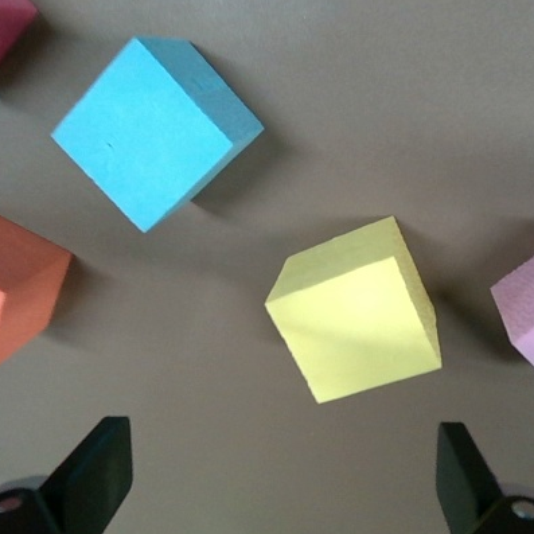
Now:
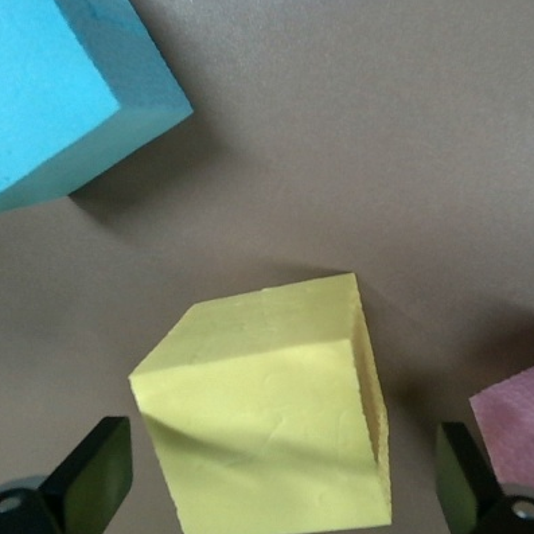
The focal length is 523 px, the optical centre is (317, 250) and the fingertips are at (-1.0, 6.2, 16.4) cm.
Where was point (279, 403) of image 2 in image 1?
[358, 304]
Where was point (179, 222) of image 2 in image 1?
[268, 204]
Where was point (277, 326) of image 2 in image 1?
[347, 259]
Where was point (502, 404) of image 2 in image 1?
[510, 287]
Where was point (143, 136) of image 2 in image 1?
[237, 153]
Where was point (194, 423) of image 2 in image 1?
[309, 325]
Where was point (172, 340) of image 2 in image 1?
[283, 279]
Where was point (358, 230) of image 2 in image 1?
[390, 186]
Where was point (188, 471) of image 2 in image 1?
[311, 356]
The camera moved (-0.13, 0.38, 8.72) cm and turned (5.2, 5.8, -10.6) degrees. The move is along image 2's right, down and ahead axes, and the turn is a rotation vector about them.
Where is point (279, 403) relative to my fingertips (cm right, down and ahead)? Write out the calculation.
Same point in image 1: (358, 304)
Lens distortion: small
With the camera's turn undone = (358, 304) rotated by (-5.2, -5.8, 10.6) degrees = (290, 354)
Disparity in y = 354 - 403 = -49 px
Pixels from centre = 354 - 250 = 104 px
Depth = (focal length · move down - pixels from centre · move ahead) / disparity = (523 · 0.38 - 104 · 8.72) / (-49) = (198.74 - 906.88) / (-49) = -708.14 / (-49) = 14.5 cm
Right of the camera = (x - centre x) · depth / focal length = (279 - 317) · 14.5 / 523 = -1.1 cm
Down from the camera = (y - centre y) · depth / focal length = (403 - 250) · 14.5 / 523 = 4.2 cm
Offset = (right, down, depth) - fingertips = (-1.1, 4.2, 14.5) - (-1.0, 6.2, 16.4) = (-0.1, -2.0, -1.9) cm
Is that point where the fingertips would close? no
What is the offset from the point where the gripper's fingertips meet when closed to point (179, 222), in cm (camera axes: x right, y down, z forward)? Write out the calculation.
Same point in image 1: (268, 204)
Lens distortion: small
With the camera's turn undone = (268, 204) rotated by (-5.2, -5.8, 10.6) degrees = (220, 238)
Disparity in x = 220 - 179 = 41 px
Pixels from centre = 220 - 317 = -97 px
Depth = (focal length · move right - pixels from centre · move ahead) / disparity = (523 · (-0.13) - (-97) · 8.72) / 41 = (-67.99 - (-845.84)) / 41 = 777.85 / 41 = 19.0 cm
Right of the camera = (x - centre x) · depth / focal length = (179 - 317) · 19.0 / 523 = -5.0 cm
Down from the camera = (y - centre y) · depth / focal length = (222 - 250) · 19.0 / 523 = -1.0 cm
Offset = (right, down, depth) - fingertips = (-5.0, -1.0, 19.0) - (-1.0, 6.2, 16.4) = (-4.0, -7.2, 2.6) cm
Is that point where the fingertips would close? no
